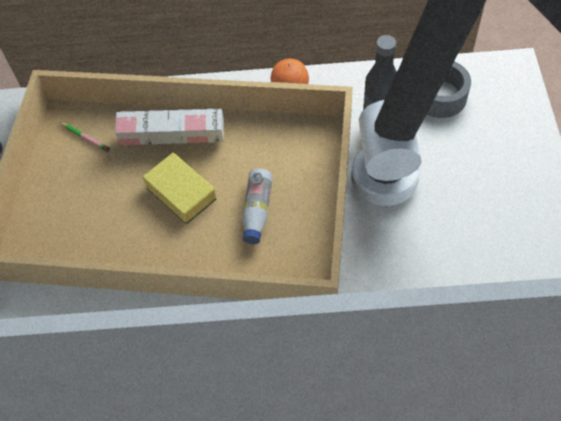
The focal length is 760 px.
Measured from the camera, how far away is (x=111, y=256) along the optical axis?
1294mm

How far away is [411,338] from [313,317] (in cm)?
13.8

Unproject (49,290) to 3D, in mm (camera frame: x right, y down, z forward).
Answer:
(-387, 134, 1269)

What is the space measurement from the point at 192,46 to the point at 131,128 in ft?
2.03

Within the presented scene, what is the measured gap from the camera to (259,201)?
4.225ft

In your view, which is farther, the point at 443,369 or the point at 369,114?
the point at 369,114

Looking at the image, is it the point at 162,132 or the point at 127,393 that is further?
the point at 162,132

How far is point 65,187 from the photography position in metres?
1.37

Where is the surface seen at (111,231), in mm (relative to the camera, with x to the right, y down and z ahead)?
(-294, 37, 1319)

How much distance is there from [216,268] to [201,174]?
0.640ft

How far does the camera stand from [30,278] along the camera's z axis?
126.2 cm

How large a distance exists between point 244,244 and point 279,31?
779mm

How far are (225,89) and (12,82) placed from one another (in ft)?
4.95

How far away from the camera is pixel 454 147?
4.524 ft

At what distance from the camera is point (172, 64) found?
196.5cm

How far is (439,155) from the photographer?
4.500 ft

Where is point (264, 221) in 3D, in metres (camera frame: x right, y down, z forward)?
(-0.027, 0.019, 1.282)

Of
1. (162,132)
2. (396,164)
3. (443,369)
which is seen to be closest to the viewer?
(443,369)

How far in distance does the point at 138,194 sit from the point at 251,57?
0.73 meters

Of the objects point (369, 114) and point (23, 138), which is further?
point (23, 138)

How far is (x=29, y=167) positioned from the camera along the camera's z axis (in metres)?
1.40

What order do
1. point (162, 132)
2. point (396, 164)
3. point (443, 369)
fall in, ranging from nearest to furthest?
point (443, 369) → point (396, 164) → point (162, 132)

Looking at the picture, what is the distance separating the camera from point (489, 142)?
138.1cm
